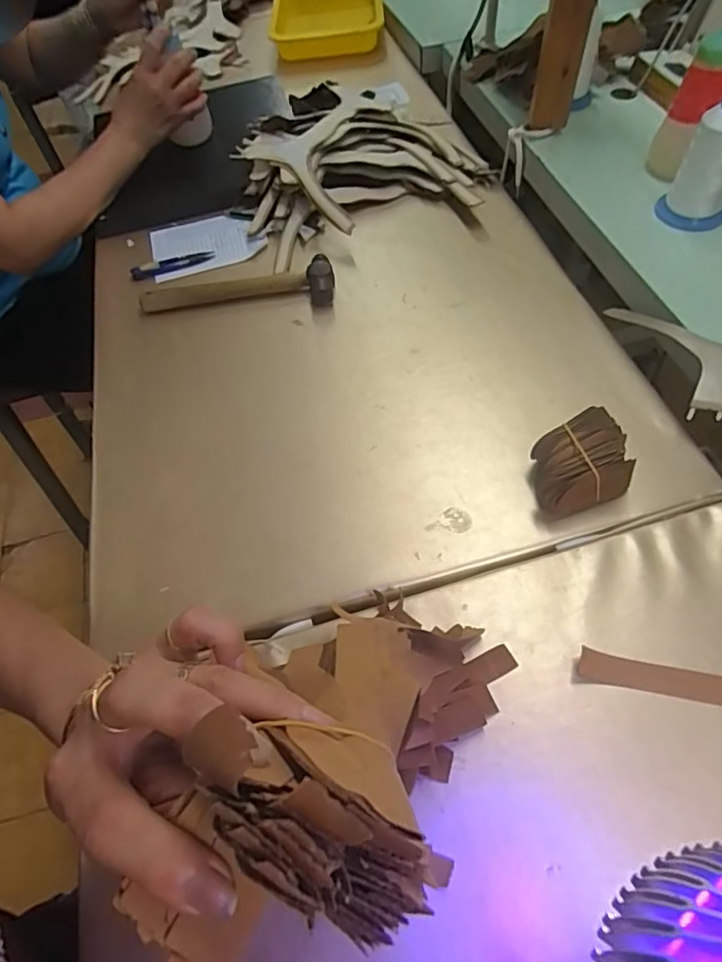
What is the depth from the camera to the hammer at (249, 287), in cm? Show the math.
Edges: (141, 294), (334, 288)
Actual size across the view ≈ 21.4 cm
Apparent size = sqrt((334 - 141)^2 + (294 - 288)^2) = 193 px
Focal length ≈ 550 px
Distance from the camera = focal length * actual size / apparent size = 550 * 21.4 / 193 = 61.0 cm
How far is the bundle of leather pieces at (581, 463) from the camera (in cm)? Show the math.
Edges: (528, 479), (626, 442)
Actual size across the view ≈ 8.5 cm
Apparent size = sqrt((626 - 528)^2 + (479 - 442)^2) = 105 px
Distance from the camera = focal length * actual size / apparent size = 550 * 8.5 / 105 = 44.5 cm
